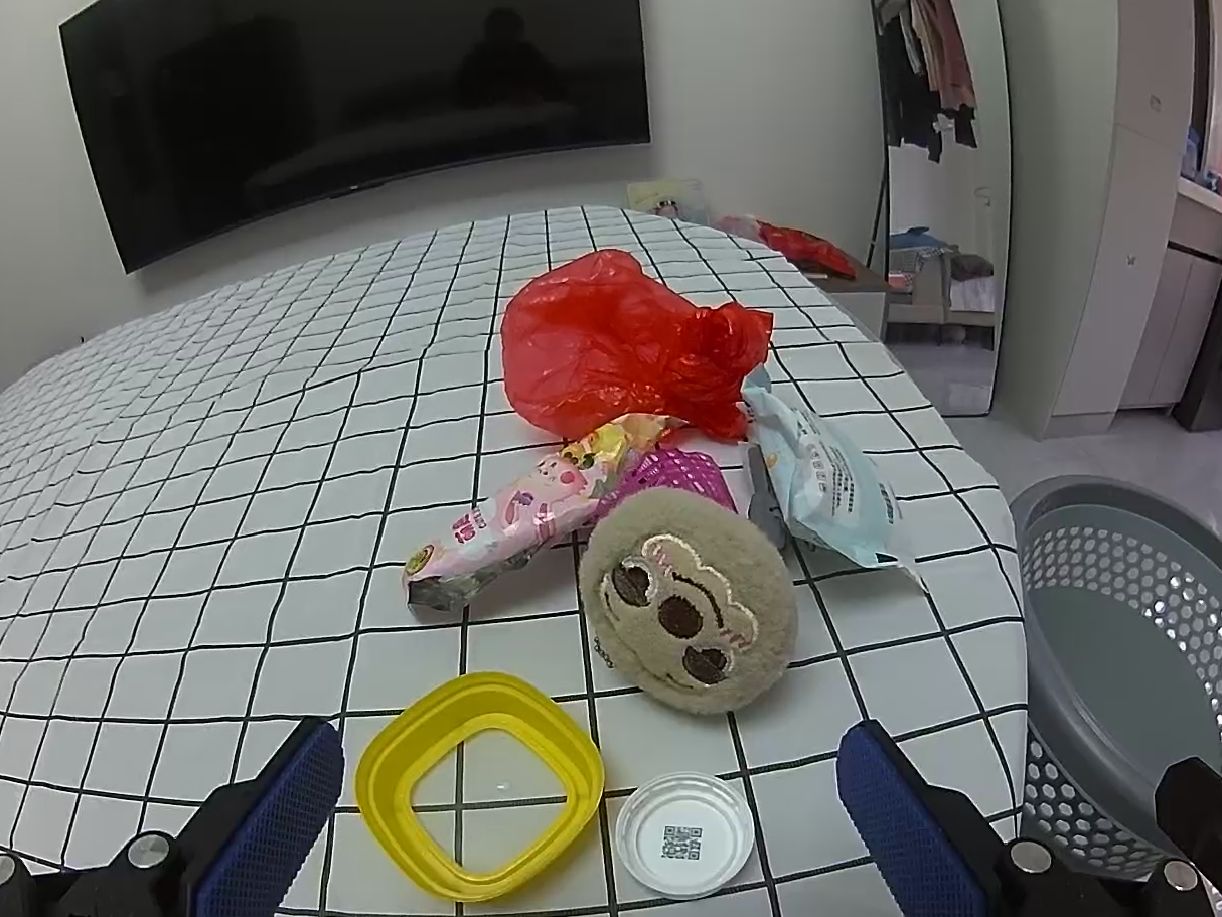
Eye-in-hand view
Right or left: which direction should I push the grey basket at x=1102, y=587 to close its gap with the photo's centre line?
left
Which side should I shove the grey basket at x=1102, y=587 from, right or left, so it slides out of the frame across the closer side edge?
left
